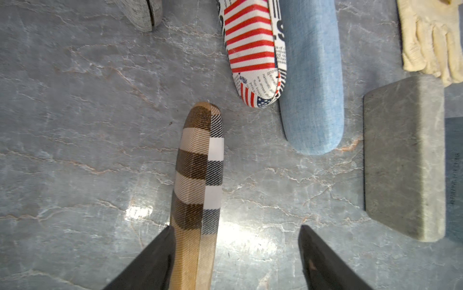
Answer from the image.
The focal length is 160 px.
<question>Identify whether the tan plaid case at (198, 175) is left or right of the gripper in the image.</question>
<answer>Should be left.</answer>
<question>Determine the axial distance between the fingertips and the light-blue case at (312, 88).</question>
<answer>Approx. 0.085 metres.</answer>
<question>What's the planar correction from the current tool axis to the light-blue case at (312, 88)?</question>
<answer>Go 0.070 metres right and 0.064 metres up.</answer>
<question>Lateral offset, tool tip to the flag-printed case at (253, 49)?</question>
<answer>0.017 metres right, more or less.</answer>
